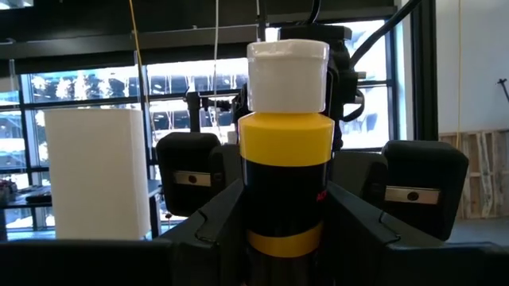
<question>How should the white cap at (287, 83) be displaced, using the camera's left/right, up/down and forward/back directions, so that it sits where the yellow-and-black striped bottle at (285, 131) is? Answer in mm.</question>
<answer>1 mm left / 14 mm down / 1 mm back.</answer>
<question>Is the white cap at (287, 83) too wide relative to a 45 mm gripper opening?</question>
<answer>No.</answer>
